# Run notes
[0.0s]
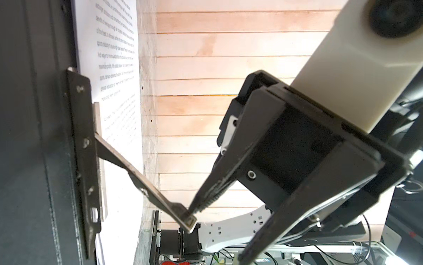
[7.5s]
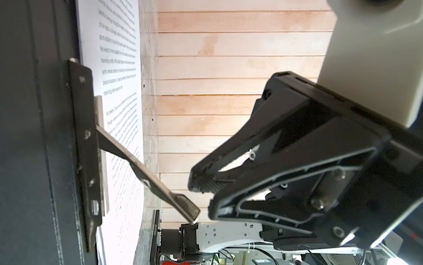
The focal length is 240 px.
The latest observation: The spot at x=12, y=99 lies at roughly 63 mm from the camera.
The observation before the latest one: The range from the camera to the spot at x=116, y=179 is 181 mm.
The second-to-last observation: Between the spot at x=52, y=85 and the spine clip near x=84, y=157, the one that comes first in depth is the spot at x=52, y=85.
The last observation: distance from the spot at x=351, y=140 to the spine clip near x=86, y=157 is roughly 129 mm
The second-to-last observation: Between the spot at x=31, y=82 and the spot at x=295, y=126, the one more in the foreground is the spot at x=31, y=82.
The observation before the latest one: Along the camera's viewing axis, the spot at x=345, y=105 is 153 mm out.
